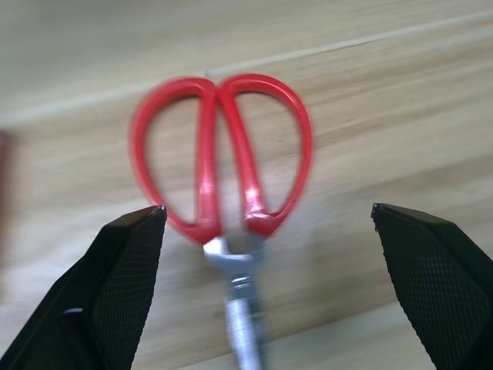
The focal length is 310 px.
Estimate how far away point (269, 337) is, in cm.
13.9
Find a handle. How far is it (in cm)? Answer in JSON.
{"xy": [263, 223], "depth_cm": 14.5}
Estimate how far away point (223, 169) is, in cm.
15.6
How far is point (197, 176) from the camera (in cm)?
15.3
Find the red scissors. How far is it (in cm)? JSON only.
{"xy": [239, 267], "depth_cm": 14.4}
